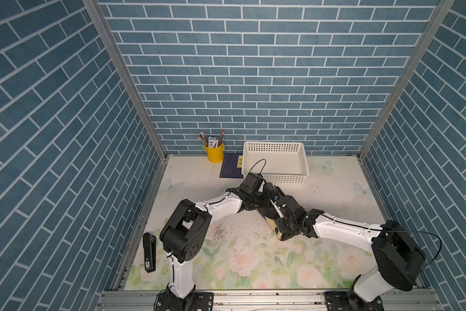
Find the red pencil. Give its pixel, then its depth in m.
(222, 133), 1.128 m
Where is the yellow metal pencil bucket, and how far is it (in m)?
(215, 155), 1.165 m
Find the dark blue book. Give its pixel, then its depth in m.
(230, 160), 1.197 m
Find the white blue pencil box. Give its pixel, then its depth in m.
(213, 142), 1.070 m
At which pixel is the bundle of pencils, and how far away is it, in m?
(201, 136), 1.074 m
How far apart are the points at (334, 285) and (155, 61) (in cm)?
113.9
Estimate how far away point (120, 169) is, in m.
0.874
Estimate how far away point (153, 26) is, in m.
0.767
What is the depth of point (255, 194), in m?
0.819
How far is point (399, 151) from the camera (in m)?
0.960
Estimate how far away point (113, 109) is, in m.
0.832
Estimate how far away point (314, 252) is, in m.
0.877
